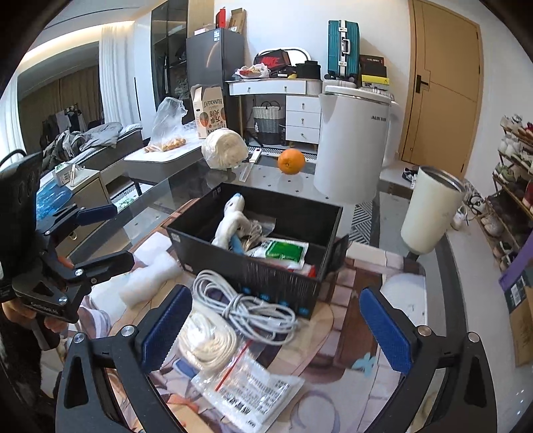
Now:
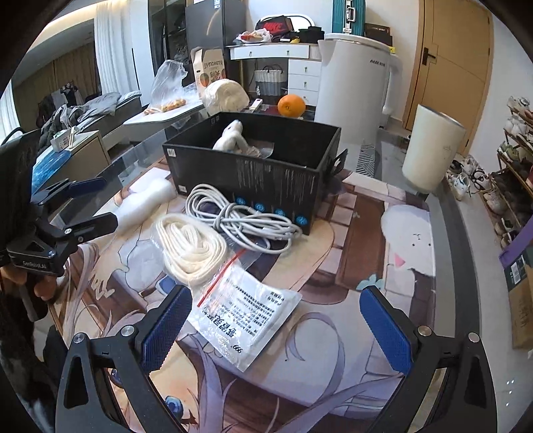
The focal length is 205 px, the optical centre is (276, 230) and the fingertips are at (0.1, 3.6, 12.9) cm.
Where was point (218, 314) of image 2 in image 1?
[233, 396]
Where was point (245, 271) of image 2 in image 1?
[254, 361]
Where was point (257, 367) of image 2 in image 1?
out of view
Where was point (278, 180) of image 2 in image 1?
[283, 280]
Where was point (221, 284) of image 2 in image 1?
[234, 372]
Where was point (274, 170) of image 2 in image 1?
[279, 274]
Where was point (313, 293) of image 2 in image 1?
[313, 374]
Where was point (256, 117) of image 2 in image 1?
[257, 190]
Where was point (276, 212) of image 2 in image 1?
[280, 303]
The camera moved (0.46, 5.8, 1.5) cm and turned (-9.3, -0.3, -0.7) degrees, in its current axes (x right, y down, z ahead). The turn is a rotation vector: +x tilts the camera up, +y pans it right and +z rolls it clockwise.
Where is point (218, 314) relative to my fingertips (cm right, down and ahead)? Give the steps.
In image 1: (233, 396)
Lens distortion: too large to triangulate
Estimated depth ≈ 13.5 cm
Right of the camera ≈ -4.2 cm
Down from the camera ≈ 6.1 cm
Offset = (right, down, depth) - fingertips = (-4.2, 6.1, 13.5) - (0.1, 3.6, 12.9) = (-4.3, 2.5, 0.6) cm
Between the fingers? no
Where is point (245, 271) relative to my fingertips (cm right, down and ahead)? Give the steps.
In image 1: (254, 361)
Lens distortion: too large to triangulate
Estimated depth ≈ 15.4 cm
Right of the camera = (x - centre x) · depth / focal length = (245 - 276) · 15.4 / 205 = -2.3 cm
Down from the camera = (y - centre y) · depth / focal length = (271 - 230) · 15.4 / 205 = 3.1 cm
Offset = (right, down, depth) - fingertips = (-2.3, 3.1, 15.4) - (0.1, 3.6, 12.9) = (-2.4, -0.5, 2.5) cm
Between the fingers? no
